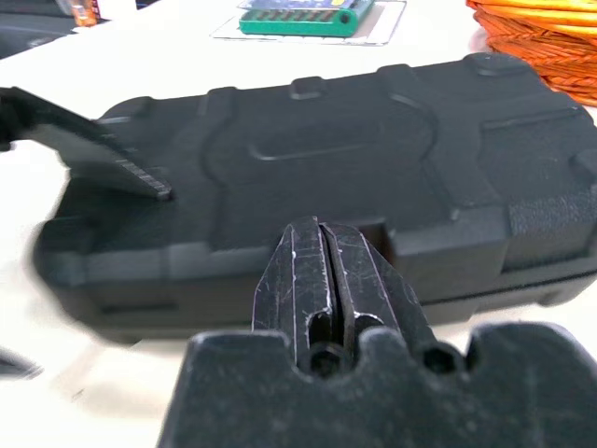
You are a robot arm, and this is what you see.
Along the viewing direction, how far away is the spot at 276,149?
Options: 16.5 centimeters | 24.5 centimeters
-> 16.5 centimeters
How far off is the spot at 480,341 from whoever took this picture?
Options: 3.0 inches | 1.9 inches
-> 1.9 inches
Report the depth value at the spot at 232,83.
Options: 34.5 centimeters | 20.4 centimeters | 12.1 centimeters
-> 34.5 centimeters
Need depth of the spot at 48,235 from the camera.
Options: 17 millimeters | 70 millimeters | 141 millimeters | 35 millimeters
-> 141 millimeters
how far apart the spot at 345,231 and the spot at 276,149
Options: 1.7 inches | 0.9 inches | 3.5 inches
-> 3.5 inches
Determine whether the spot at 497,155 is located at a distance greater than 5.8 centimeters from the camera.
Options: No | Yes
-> Yes
